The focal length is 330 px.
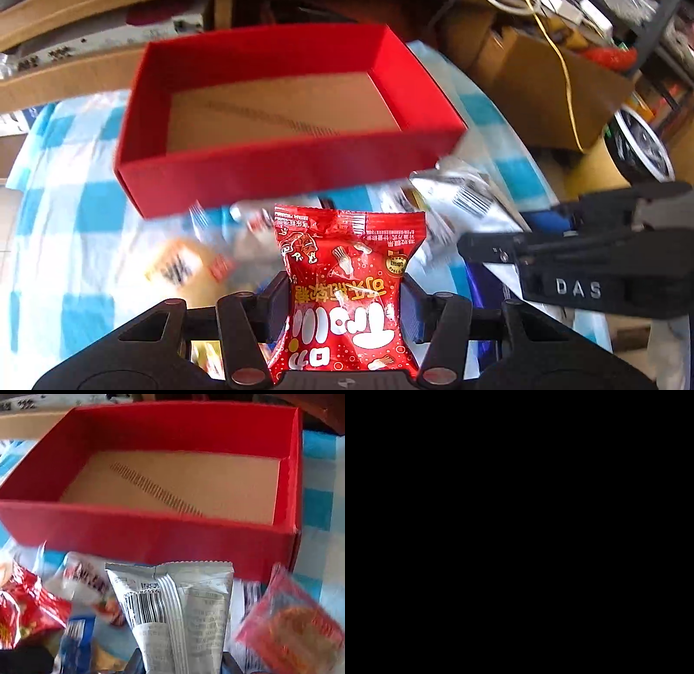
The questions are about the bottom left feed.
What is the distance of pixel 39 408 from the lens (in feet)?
1.531

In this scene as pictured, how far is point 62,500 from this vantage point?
1.237ft

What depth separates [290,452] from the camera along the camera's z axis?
333mm

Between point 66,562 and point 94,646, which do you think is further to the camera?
point 66,562

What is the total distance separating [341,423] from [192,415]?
195mm

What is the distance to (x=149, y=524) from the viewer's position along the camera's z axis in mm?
243

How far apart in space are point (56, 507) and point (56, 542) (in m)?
0.057

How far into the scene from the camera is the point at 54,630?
0.504 ft

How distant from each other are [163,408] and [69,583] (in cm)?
22.6

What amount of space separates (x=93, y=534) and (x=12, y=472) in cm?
12.9

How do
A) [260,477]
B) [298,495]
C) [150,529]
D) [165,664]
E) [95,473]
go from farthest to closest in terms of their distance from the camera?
[95,473], [260,477], [150,529], [298,495], [165,664]

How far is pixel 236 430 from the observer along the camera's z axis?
35.9 centimetres

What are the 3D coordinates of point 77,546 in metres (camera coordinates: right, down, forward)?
(-0.090, 0.011, 0.302)

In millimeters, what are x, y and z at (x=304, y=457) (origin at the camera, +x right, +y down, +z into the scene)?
(154, -95, 359)

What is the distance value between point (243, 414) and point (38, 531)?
9.80 inches

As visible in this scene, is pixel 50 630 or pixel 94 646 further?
pixel 94 646

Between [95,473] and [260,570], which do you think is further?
[95,473]

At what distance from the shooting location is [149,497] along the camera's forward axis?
0.352 metres

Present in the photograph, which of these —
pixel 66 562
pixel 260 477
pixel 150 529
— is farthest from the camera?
pixel 260 477

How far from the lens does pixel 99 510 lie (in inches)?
9.79

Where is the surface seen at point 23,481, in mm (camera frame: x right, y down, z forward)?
(-163, -61, 330)

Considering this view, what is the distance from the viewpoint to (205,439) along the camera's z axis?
0.380m

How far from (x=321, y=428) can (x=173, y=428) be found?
203 millimetres
